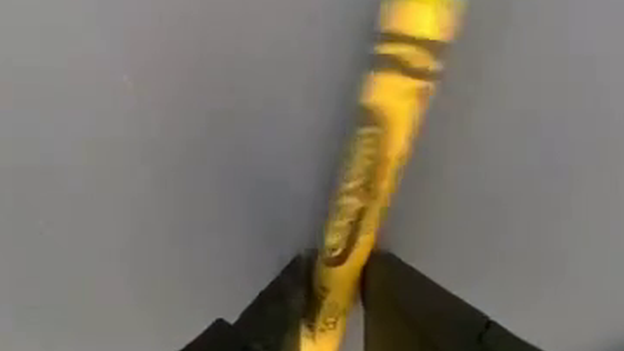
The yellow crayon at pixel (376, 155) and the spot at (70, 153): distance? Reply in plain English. approx 5.0 centimetres
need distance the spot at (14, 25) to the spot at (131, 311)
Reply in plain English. 5.2 centimetres or so.
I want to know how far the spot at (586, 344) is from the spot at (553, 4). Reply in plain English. Around 6.3 centimetres.
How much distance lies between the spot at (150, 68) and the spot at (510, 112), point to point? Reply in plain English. Looks like 5.8 centimetres.
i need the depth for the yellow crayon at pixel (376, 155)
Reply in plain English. I'd estimate 9.0 centimetres.
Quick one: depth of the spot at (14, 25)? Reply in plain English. Depth: 8.3 centimetres.
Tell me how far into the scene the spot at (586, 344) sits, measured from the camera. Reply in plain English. Somewhere near 10.8 centimetres.
